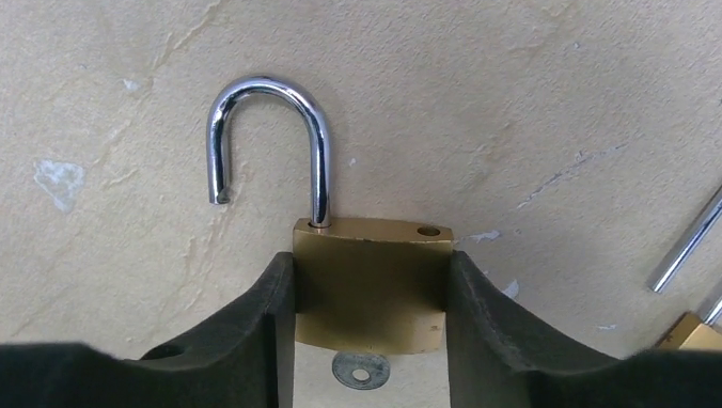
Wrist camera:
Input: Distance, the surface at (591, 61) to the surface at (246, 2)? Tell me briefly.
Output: approx 99 mm
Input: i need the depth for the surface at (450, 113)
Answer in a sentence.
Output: Its depth is about 137 mm.
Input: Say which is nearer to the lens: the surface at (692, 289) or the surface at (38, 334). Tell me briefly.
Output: The surface at (692, 289), it seems.
